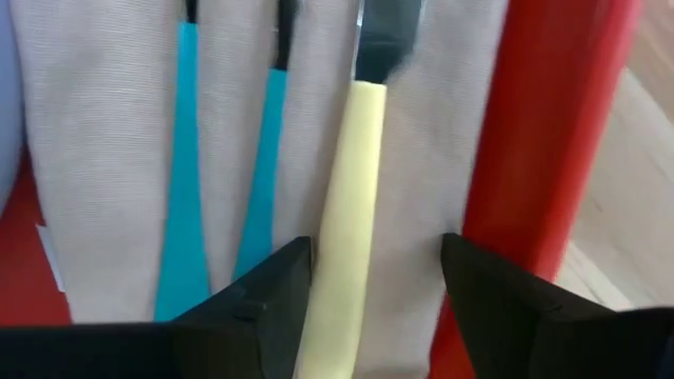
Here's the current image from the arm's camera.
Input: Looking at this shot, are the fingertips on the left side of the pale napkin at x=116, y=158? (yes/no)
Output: No.
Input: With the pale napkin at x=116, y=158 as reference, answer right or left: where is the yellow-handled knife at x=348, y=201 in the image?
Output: Right.
